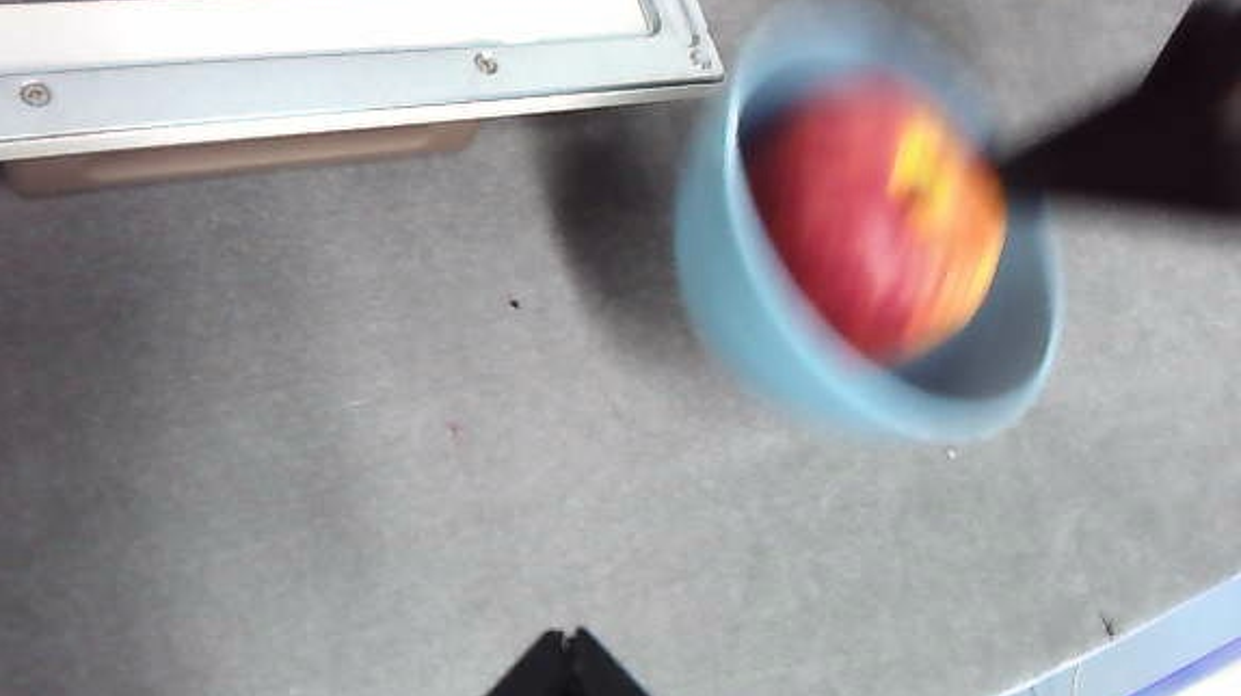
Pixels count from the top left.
The apple seen at column 878, row 204 is how far from the camera? Answer in centimeters. Leave out the unit. 27.9
The blue bowl seen at column 969, row 387 is how far from the camera? Answer in centimeters. Leave out the unit. 30.3
How far off is the blue bowl seen at column 969, row 387 from the apple seen at column 878, row 204? Answer in centimeters. Leave out the unit. 6.6
Does the apple seen at column 878, row 204 measure less than 10 cm from side to side? True or false? True.
